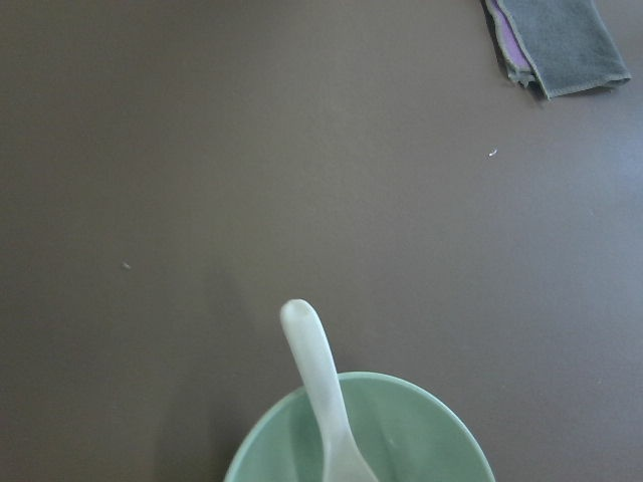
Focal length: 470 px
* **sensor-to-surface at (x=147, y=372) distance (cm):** 24.5
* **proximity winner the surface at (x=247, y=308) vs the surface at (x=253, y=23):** surface at (x=247, y=308)
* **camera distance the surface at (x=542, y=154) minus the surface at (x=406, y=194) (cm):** 5.0
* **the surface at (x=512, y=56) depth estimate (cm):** 39.5
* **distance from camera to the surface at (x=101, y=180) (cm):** 27.3
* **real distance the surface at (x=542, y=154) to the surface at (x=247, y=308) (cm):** 27.0
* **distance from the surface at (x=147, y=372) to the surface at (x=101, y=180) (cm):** 11.4
